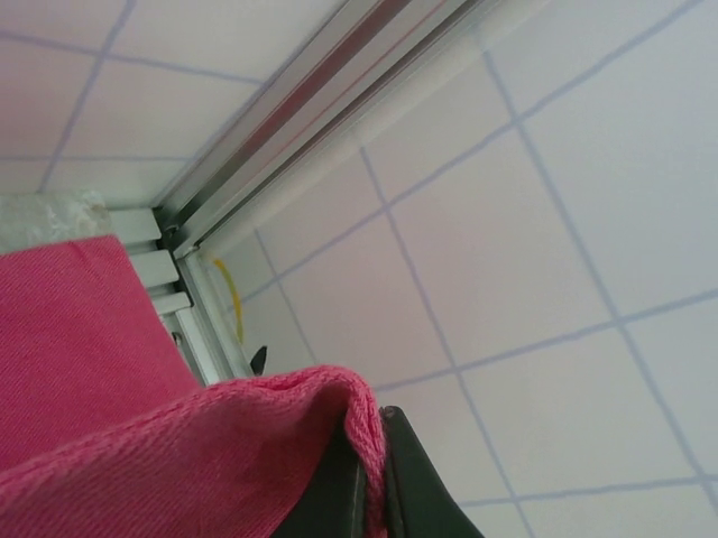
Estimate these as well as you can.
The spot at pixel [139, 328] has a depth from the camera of 230 mm.
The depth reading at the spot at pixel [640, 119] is 161 mm.
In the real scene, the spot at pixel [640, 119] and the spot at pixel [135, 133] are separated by 221 mm, point to point.
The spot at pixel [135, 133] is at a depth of 215 mm.
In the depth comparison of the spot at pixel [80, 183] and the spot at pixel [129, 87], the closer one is the spot at pixel [129, 87].
